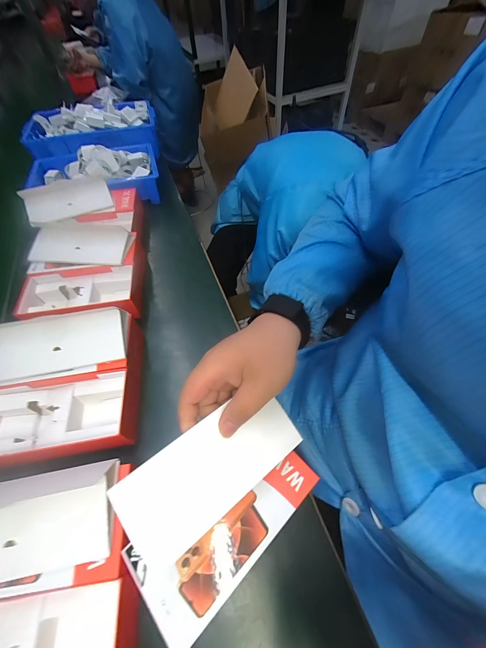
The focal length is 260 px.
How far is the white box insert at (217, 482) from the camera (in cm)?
23.7
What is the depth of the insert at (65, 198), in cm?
55.5
